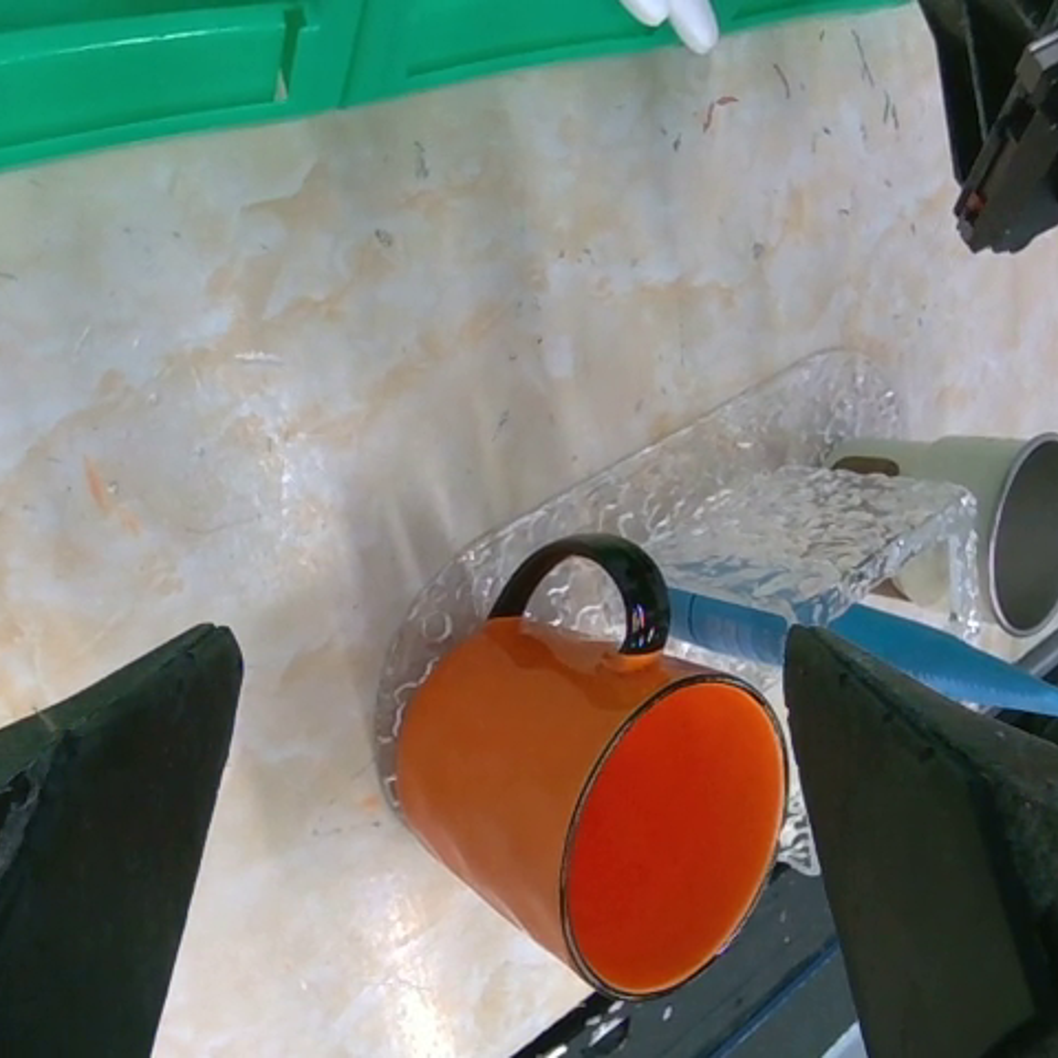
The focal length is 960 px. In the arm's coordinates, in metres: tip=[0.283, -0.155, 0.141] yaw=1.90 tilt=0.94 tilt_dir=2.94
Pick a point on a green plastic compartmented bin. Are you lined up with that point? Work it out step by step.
Green plastic compartmented bin: pixel (27, 65)
Spot straight below the gripper: (228, 558)
Offset right in the picture ≈ -0.051 m
Offset up in the picture ≈ 0.105 m
Picture right, in the arm's axes = (cos(yaw), sin(yaw)) = (cos(1.90), sin(1.90)) = (-0.323, 0.946)
Picture up, in the arm's axes = (-sin(yaw), cos(yaw)) = (-0.946, -0.323)
Move = offset right × picture right + offset up × picture up = -0.051 × (-0.323, 0.946) + 0.105 × (-0.946, -0.323) = (-0.083, -0.082) m
Goal = tip + move = (0.283, -0.155) + (-0.083, -0.082) = (0.200, -0.237) m
Length of the move = √((-0.083)² + (-0.082)²) = 0.117 m
Lined up (within 0.02 m)? 0.117 ≥ 0.02, so no
